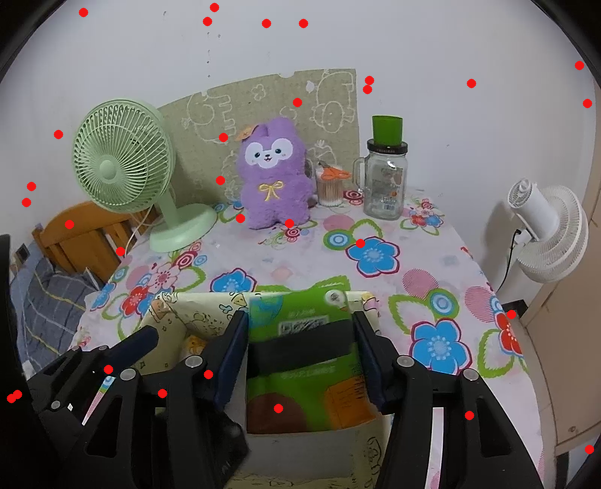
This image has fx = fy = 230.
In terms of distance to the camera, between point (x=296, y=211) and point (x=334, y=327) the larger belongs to point (x=296, y=211).
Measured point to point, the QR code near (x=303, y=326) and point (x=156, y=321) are 154 millimeters apart.
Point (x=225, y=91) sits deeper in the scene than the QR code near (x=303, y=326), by 275 millimeters.
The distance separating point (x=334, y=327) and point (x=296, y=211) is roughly 326 millimeters.
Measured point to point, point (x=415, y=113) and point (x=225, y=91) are 405 millimeters apart.
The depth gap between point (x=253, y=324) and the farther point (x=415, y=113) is 279 millimeters.
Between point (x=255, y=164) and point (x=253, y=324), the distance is 352 millimeters.
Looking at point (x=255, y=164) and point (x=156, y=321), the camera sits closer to point (x=156, y=321).
